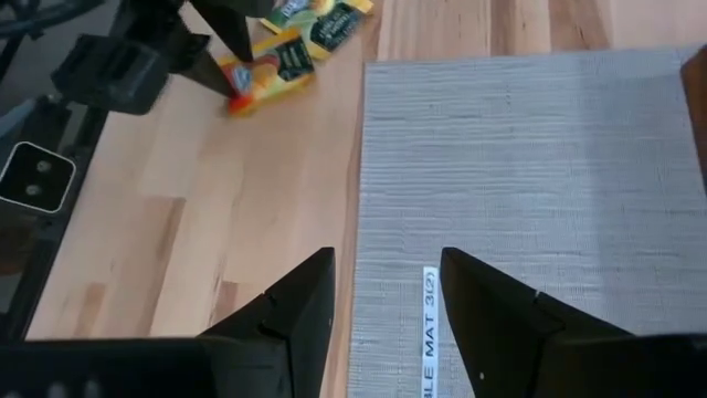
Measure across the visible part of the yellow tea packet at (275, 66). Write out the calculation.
True span ≈ 6.6 cm
Edge pixels: (234, 86), (307, 52)
Span in pixels = sqrt((307 - 234)^2 + (86 - 52)^2) = 81 px
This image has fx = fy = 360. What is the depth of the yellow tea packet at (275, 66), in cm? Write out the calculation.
Depth = focal length * true span / span in pixels = 360 * 6.6 / 81 = 29.3 cm
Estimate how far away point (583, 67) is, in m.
0.261
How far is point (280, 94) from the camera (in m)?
0.288
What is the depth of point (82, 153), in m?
0.294
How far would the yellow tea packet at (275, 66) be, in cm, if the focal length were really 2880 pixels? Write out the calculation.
Depth = focal length * true span / span in pixels = 2880 * 6.6 / 81 = 234.7 cm
